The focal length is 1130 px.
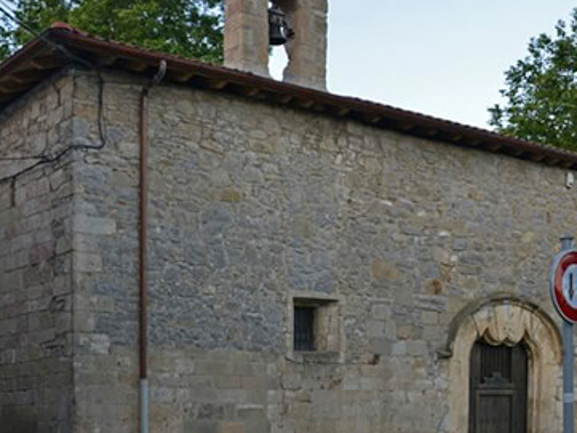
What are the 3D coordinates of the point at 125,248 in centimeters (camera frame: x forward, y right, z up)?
(1368, -193, -38)

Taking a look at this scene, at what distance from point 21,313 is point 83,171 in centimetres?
220

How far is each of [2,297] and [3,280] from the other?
0.23m

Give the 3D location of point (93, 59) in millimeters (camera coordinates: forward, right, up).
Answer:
(13652, -2291, 1847)

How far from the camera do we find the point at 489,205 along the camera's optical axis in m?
17.7

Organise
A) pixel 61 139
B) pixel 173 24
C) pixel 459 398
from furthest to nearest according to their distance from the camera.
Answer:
pixel 173 24, pixel 459 398, pixel 61 139

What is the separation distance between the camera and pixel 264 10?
659 inches

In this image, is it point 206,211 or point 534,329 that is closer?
point 206,211

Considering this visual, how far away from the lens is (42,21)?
2998 centimetres

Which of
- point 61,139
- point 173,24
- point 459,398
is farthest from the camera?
point 173,24

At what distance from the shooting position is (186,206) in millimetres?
14229

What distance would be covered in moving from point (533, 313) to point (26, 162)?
8.39 metres

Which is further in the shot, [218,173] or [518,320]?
[518,320]

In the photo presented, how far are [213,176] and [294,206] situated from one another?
1.36m

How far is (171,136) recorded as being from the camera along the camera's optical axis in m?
14.2

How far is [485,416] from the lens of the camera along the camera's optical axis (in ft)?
57.7

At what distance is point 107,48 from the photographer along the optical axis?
13.4 m

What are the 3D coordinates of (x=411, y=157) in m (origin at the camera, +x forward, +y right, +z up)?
(16.78, 1.83, 0.88)

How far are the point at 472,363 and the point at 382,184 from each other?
129 inches

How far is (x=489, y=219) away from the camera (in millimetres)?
17707

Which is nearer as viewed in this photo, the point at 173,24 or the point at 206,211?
the point at 206,211

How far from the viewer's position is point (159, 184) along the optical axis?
46.1 ft

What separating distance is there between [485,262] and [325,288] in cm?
330
